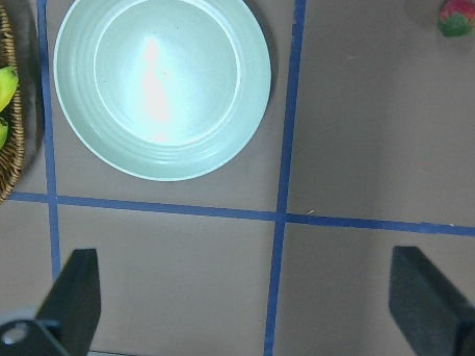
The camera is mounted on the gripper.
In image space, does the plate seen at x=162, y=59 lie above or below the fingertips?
above

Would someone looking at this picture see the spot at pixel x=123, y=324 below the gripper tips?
yes

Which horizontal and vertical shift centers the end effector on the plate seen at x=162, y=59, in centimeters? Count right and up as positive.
-6.1, 5.0

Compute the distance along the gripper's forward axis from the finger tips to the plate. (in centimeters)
30.4

